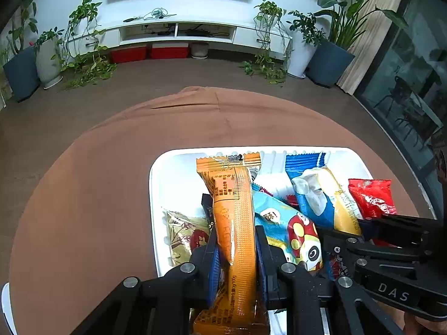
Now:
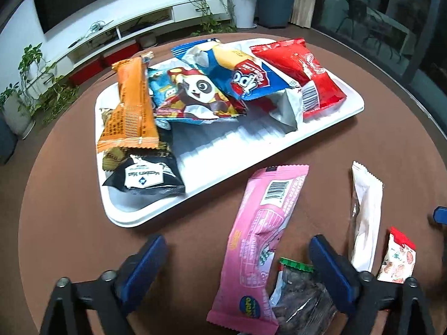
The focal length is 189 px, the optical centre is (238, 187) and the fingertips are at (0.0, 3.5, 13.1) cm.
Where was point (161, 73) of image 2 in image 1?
[278, 219]
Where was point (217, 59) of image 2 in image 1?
[335, 220]
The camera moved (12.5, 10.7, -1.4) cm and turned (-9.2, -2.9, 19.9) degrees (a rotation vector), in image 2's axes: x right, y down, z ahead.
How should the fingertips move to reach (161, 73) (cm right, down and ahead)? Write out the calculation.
Match in image 1: (278, 219)
Lens distortion: too large to triangulate
Depth by eye ≈ 15.6 cm
Right of the camera ≈ -7.8 cm
Down from the camera ≈ -11.7 cm
Offset = (right, down, depth) − fingertips = (-7.8, -11.7, 15.6) − (0.0, 3.5, 13.1) = (-7.8, -15.2, 2.5) cm
Would the fingertips close on that exact spot? no
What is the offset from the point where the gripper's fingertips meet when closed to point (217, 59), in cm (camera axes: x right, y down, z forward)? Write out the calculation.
Match in image 1: (335, 220)
Lens distortion: too large to triangulate
Depth by eye ≈ 16.6 cm
Right of the camera ≈ -2.2 cm
Down from the camera ≈ -13.6 cm
Offset = (right, down, depth) − fingertips = (-2.2, -13.6, 16.6) − (0.0, 3.5, 13.1) = (-2.2, -17.1, 3.5) cm
Would the fingertips close on that exact spot? no
